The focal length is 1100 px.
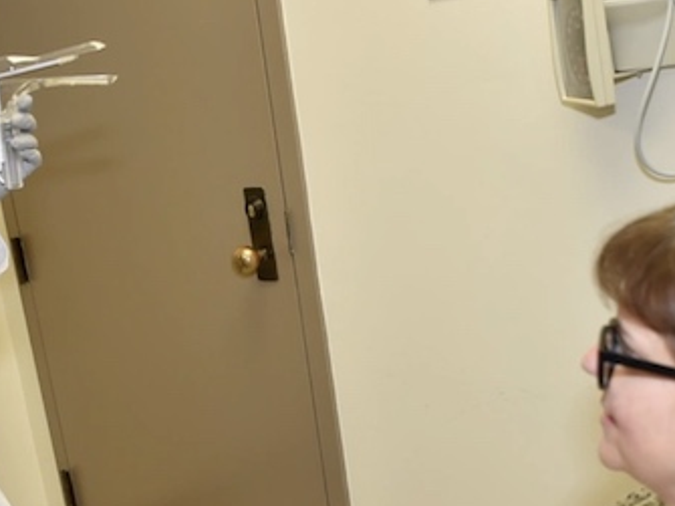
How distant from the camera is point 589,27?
4.96 ft

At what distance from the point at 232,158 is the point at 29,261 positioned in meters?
0.75

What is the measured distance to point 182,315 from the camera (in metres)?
2.29

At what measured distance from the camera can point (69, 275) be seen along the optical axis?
2493mm

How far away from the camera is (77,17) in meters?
2.24

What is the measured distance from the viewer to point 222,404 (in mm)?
2286

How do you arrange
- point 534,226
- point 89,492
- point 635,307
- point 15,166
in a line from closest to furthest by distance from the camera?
point 635,307, point 15,166, point 534,226, point 89,492

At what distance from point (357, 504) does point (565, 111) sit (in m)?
0.88

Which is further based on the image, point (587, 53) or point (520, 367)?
point (520, 367)

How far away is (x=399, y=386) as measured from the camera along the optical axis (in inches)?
79.3

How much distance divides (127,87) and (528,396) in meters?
0.99

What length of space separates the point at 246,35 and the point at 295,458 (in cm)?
83

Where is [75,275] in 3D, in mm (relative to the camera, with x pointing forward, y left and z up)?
(2477, 598, -50)

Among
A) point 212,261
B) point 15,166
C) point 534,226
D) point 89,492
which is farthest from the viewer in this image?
point 89,492

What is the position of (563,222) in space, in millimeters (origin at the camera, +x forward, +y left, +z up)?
(1744, -343, 45)

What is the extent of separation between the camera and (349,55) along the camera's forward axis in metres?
1.90

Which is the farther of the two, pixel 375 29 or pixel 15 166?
pixel 375 29

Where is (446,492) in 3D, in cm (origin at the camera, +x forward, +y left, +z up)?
(202, -20, -44)

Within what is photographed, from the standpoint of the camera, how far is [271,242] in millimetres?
2093

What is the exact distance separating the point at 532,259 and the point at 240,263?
595 millimetres

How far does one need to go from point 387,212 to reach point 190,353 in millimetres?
610

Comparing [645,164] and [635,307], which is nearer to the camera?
[635,307]

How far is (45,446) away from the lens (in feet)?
9.07
